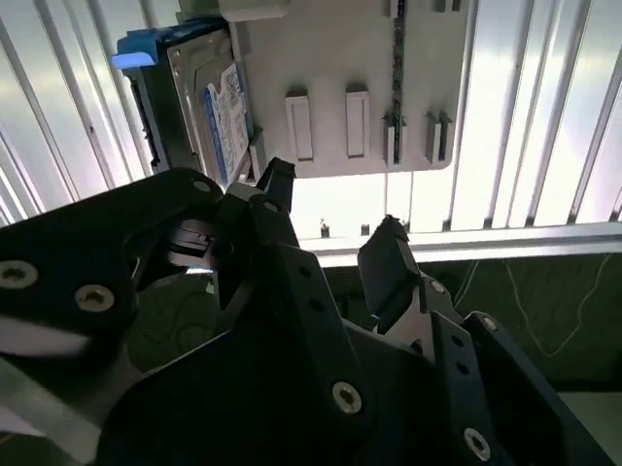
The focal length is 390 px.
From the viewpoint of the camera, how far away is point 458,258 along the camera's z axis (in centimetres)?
39.2

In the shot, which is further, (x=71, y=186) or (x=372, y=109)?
(x=71, y=186)

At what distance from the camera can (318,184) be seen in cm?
35.8

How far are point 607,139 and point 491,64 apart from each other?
12.7cm

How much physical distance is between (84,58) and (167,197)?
28.8 cm

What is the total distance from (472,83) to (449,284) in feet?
4.269

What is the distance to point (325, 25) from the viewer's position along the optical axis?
28.0 centimetres

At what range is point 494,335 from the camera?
108mm

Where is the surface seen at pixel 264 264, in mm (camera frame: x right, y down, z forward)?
(-10, 8, 91)

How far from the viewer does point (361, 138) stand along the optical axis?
0.317 metres

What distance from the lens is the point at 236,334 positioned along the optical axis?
76 millimetres

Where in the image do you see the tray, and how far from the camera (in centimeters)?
(330, 57), 29.1 centimeters

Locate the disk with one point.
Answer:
(210, 108)

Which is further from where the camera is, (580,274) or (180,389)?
(580,274)

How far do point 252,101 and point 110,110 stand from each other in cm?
12.5

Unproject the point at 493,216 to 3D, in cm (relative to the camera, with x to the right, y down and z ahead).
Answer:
(17.7, -1.5, 37.0)

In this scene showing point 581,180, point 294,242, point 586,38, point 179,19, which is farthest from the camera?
point 581,180

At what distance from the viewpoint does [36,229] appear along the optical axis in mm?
68

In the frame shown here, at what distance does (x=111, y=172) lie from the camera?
35.8 centimetres
